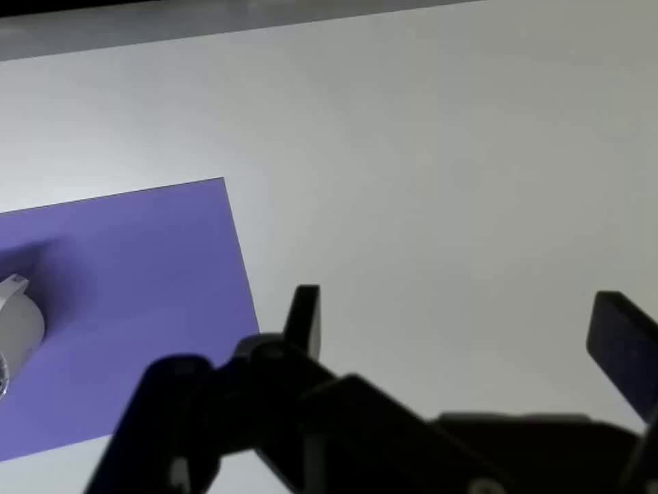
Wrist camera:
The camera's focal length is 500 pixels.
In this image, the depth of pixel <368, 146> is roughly 21.4 inches.
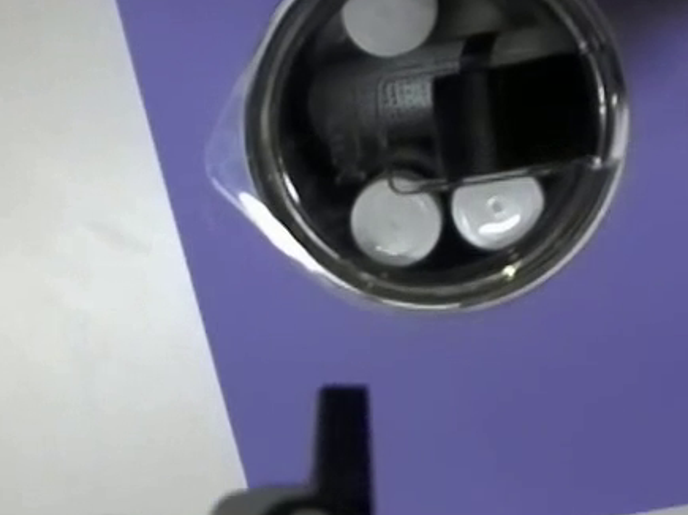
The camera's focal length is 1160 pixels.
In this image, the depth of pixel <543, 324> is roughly 14.7 inches.
